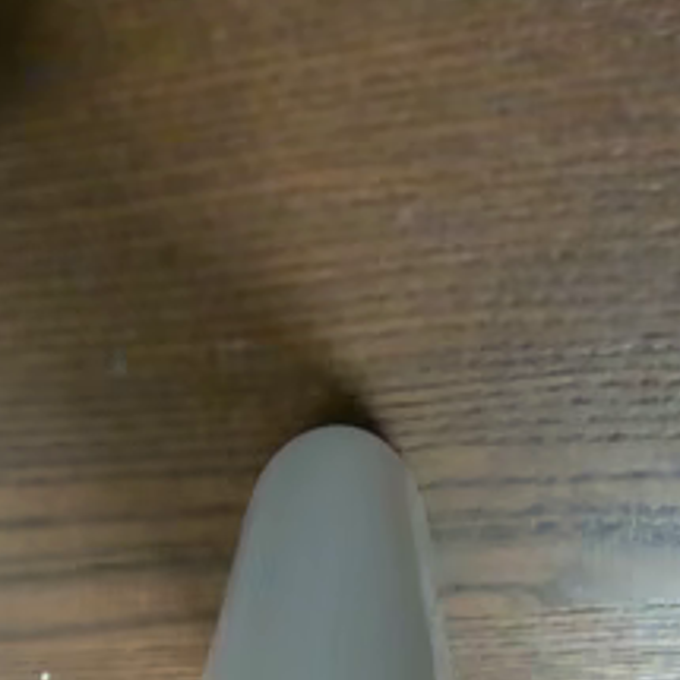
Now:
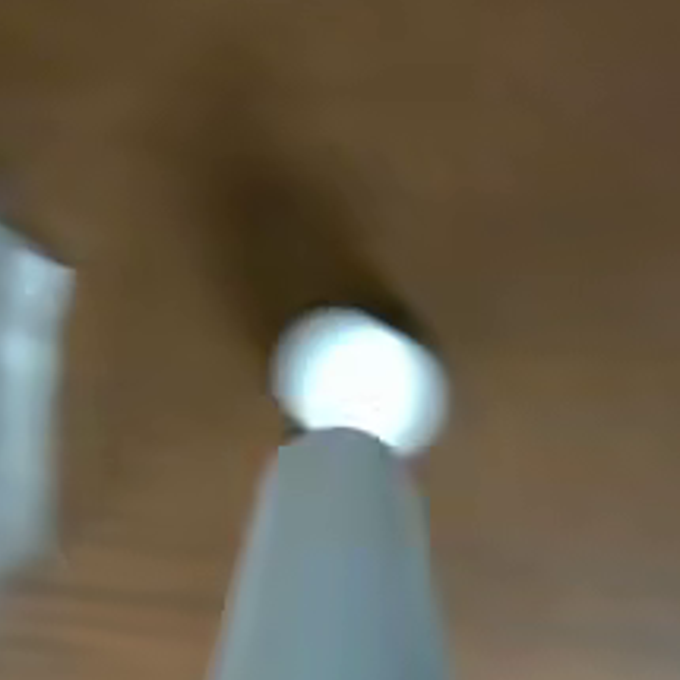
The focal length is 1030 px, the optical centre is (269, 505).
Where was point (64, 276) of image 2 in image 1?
out of view
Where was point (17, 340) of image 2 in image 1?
out of view
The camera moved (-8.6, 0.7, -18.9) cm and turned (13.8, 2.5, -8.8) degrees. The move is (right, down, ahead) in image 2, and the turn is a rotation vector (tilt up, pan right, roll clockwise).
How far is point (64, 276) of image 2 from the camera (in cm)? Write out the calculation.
In image 1: out of view, so can't triangulate
Depth by eye: about 34.6 cm
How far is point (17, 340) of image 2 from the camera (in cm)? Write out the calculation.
In image 1: out of view, so can't triangulate
Depth by eye: about 35.0 cm
